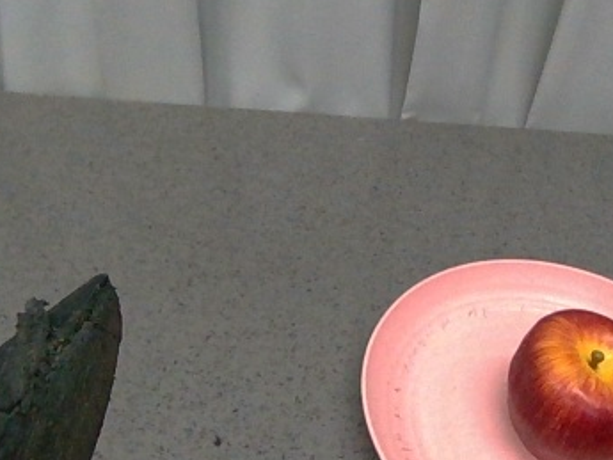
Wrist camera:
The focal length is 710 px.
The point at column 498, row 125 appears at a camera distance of 71.8 cm.
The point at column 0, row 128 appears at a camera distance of 67.7 cm.
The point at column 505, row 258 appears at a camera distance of 54.6 cm.
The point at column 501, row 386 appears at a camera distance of 43.8 cm.
